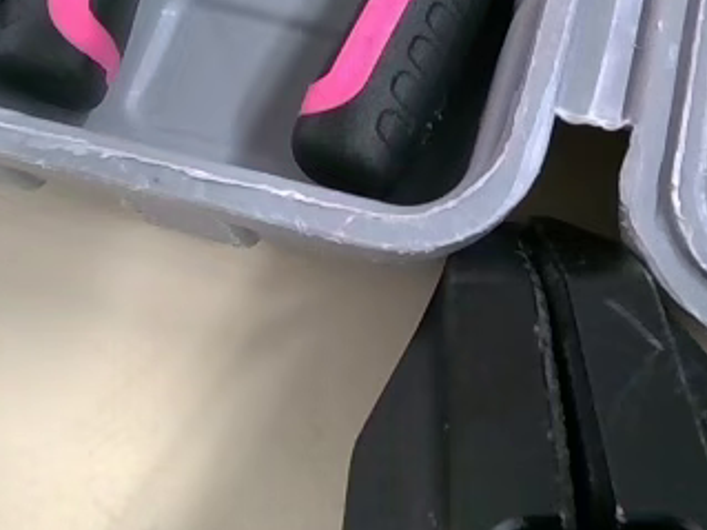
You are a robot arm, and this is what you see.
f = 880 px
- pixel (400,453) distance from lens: 6.4 centimetres
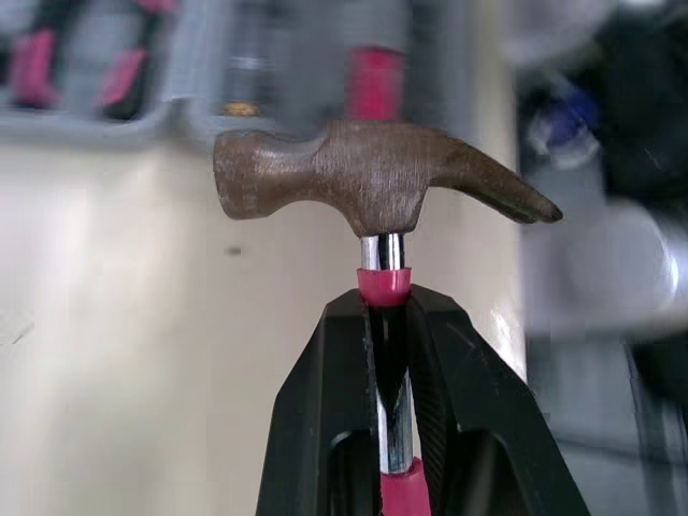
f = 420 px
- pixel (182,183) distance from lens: 16.9 centimetres
